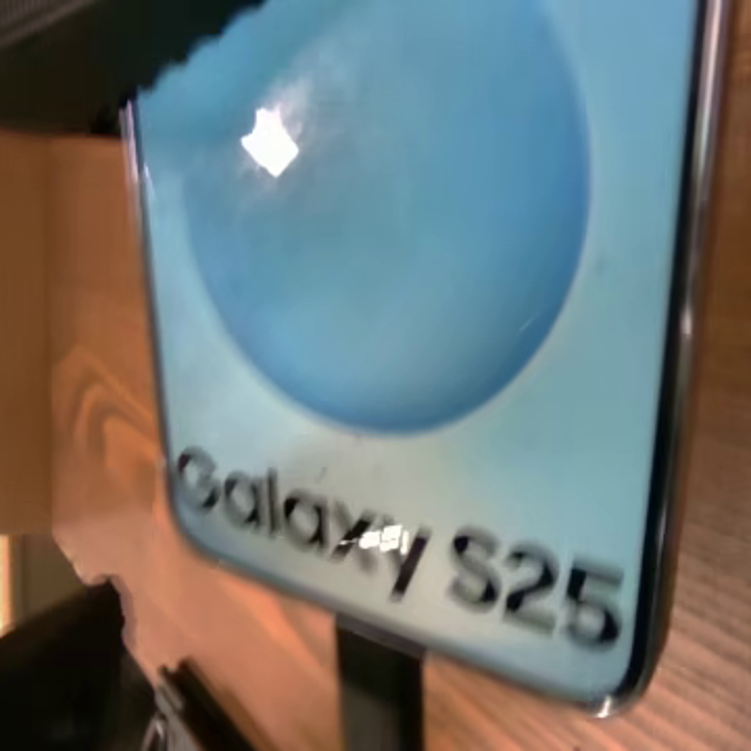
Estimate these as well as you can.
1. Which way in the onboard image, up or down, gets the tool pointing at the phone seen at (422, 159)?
Up.
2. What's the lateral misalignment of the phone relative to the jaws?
Left: 0.002 m.
